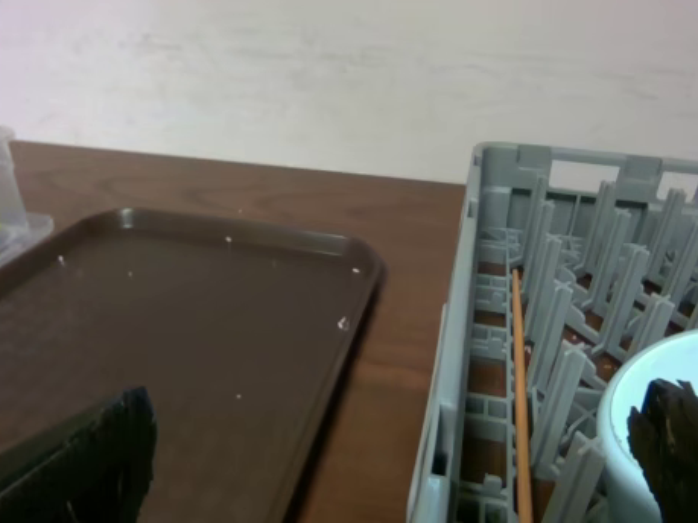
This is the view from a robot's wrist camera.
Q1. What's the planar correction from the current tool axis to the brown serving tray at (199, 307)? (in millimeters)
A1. left: 149 mm / down: 134 mm

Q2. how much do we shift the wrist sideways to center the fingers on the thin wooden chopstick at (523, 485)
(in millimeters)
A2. right: 68 mm

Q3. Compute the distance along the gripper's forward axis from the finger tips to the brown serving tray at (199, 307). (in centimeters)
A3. 26.2 cm

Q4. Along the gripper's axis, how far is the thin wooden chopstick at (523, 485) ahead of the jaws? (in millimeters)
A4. 102 mm

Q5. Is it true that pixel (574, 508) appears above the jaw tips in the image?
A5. no

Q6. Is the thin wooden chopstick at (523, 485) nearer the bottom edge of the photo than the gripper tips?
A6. yes

